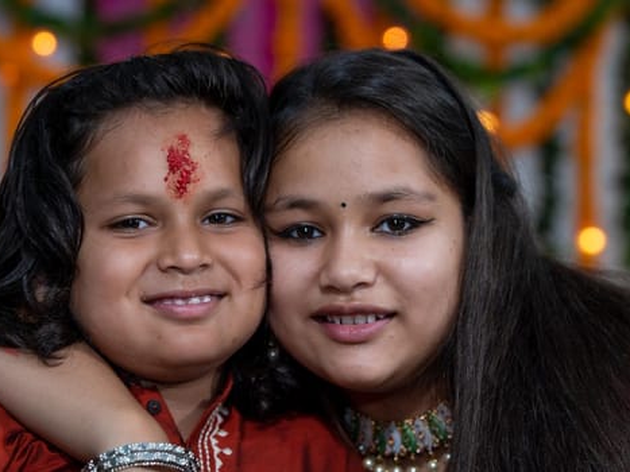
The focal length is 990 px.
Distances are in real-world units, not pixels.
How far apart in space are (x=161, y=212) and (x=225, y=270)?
0.44 feet

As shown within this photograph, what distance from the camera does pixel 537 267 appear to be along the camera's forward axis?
1.80 metres

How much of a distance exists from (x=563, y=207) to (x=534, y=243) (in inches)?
74.9

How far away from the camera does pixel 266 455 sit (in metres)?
1.68

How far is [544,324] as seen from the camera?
1682mm

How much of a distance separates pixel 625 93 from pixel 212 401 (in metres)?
2.53

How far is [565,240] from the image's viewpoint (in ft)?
12.1

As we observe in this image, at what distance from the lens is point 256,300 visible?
1.60 metres

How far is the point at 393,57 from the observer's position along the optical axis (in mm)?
1773

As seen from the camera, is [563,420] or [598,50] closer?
[563,420]

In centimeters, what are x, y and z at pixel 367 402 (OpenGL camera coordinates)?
(10, -30, -180)

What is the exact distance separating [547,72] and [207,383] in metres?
2.37

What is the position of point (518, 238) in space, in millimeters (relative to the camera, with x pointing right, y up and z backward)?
(366, -4, -1793)

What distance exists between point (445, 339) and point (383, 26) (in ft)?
7.04

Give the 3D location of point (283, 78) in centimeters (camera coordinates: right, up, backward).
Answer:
(-6, 29, -182)

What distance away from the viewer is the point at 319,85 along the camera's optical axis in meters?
1.72

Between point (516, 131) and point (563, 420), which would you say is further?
point (516, 131)

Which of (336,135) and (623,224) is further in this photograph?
(623,224)

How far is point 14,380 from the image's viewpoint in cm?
149

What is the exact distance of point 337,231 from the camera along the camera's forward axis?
1.60 metres

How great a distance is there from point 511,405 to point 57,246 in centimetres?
76
